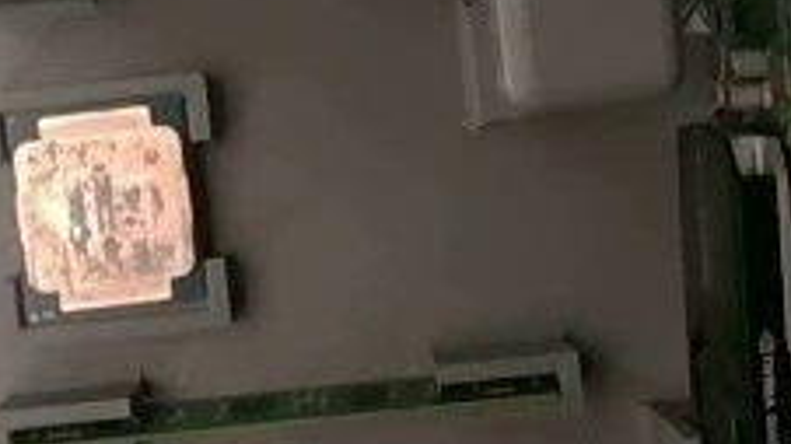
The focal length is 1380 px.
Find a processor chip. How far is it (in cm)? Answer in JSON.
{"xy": [106, 222], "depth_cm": 34.5}
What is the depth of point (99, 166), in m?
0.346
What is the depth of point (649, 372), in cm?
35.4
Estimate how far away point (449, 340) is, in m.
0.356
